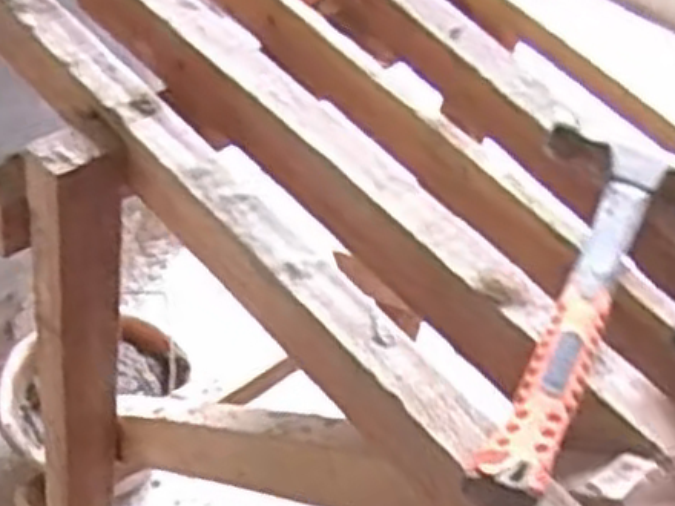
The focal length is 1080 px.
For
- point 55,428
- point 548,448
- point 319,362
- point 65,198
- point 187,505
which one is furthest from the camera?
point 187,505

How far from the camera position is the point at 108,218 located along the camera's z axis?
2.492 ft

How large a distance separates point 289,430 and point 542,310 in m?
0.233

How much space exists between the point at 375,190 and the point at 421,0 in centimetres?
23.0

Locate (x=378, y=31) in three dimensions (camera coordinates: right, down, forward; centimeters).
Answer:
(3.3, -17.9, 87.6)

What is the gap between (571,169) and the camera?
2.466ft

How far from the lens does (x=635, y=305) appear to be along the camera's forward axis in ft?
2.199

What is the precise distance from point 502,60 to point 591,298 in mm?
249

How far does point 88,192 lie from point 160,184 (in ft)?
0.177

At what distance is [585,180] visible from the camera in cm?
74.5

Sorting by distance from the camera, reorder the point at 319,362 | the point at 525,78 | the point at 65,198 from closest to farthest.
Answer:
the point at 319,362 → the point at 65,198 → the point at 525,78

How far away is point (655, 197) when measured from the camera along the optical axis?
0.721 m

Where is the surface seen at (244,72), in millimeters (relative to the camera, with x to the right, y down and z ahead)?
(-66, -128, 767)

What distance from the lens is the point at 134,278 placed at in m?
1.648

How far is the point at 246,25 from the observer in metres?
0.846

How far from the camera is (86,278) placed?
788 millimetres

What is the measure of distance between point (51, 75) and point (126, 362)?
702 millimetres

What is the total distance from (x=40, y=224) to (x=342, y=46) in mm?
257

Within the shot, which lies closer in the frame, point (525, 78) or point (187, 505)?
point (525, 78)

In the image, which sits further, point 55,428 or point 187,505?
point 187,505

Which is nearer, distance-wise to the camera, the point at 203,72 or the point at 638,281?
the point at 638,281

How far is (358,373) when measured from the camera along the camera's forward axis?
0.624 m

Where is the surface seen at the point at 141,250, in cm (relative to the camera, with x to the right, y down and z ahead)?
(-30.2, -0.4, 165.1)
